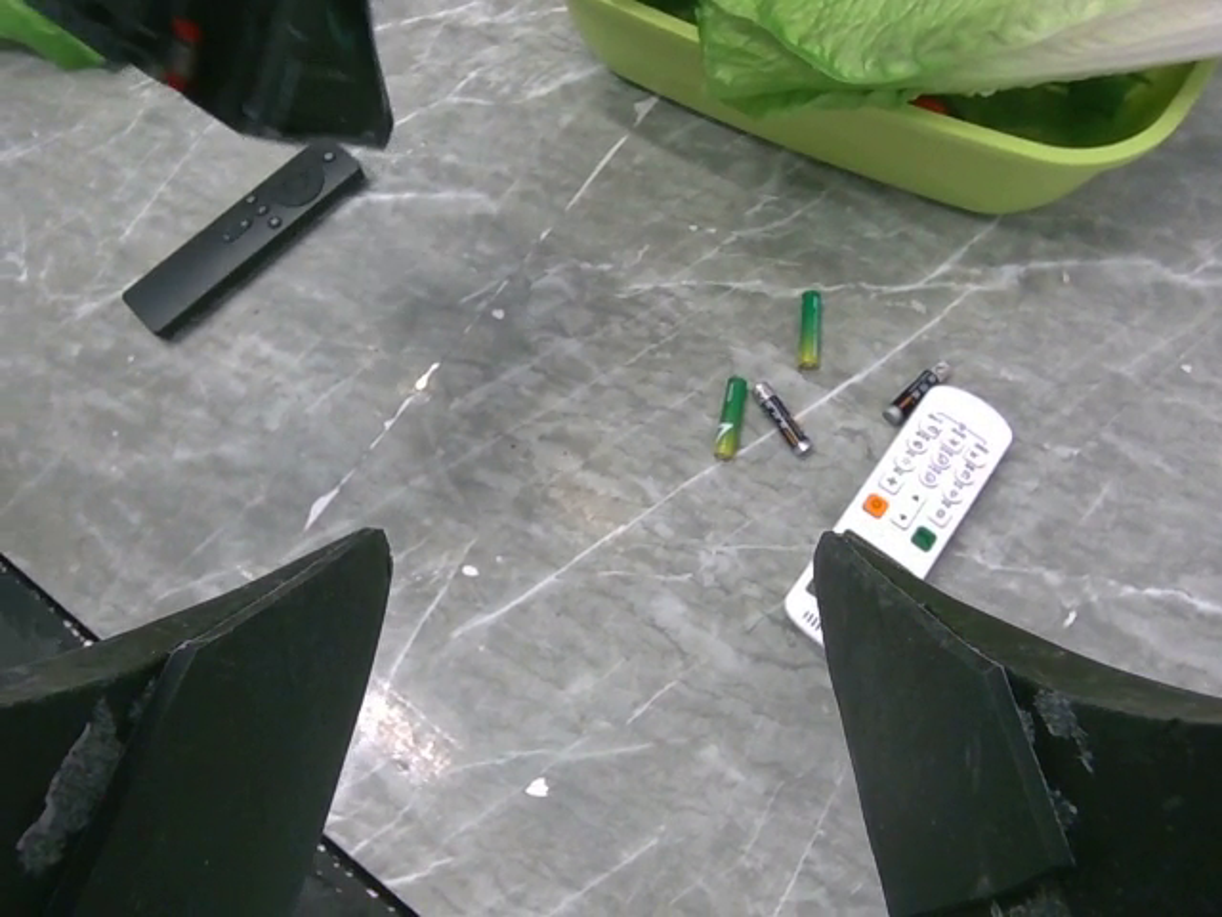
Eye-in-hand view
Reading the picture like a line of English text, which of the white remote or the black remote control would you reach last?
the white remote
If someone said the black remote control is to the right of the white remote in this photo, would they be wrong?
yes
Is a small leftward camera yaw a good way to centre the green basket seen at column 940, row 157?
no
